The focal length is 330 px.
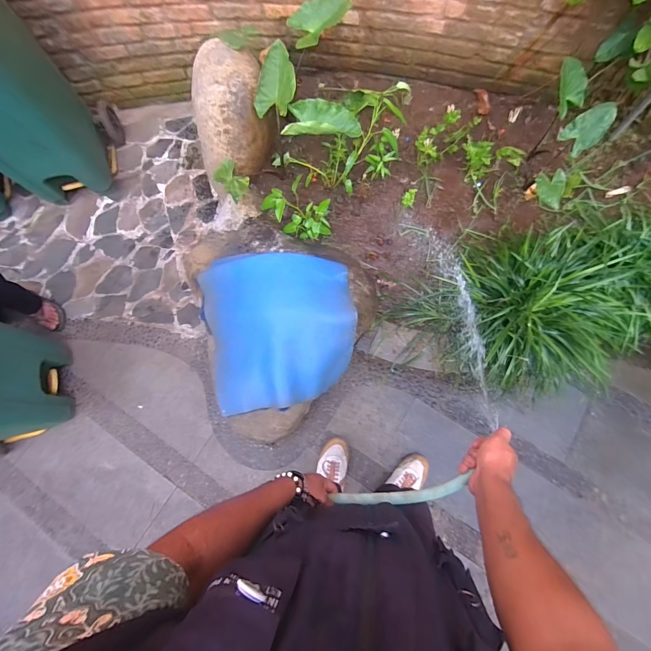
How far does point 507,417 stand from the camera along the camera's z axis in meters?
1.28

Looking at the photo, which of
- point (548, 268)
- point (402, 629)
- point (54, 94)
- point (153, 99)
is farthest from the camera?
point (153, 99)

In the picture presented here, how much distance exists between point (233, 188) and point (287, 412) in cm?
83.7

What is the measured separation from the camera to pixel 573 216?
138.2cm

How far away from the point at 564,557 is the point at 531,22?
6.355 feet

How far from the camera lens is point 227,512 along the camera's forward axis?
0.44 metres

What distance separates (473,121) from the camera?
4.502 ft

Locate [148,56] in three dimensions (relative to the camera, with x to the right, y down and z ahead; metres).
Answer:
(-0.806, -1.223, 1.511)

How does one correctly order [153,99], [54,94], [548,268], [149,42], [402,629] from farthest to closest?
[153,99] → [149,42] → [54,94] → [548,268] → [402,629]

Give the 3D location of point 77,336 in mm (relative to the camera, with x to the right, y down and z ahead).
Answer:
(-1067, 45, 1432)

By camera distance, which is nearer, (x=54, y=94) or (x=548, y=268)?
(x=548, y=268)

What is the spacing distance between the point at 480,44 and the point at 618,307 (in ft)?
3.78

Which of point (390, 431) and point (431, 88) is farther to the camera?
point (431, 88)

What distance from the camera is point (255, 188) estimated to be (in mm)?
1419

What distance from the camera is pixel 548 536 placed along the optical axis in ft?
3.88

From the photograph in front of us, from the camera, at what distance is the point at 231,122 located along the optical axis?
1197mm

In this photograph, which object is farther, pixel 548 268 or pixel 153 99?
pixel 153 99

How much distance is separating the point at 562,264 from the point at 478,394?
1.747 feet

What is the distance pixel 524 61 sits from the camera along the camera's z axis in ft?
4.48

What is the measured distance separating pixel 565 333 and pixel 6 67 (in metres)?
1.99

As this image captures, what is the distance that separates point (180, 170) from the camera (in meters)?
1.60

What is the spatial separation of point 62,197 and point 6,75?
51.0 centimetres

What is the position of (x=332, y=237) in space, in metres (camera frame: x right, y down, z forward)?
(0.030, -0.370, 1.402)
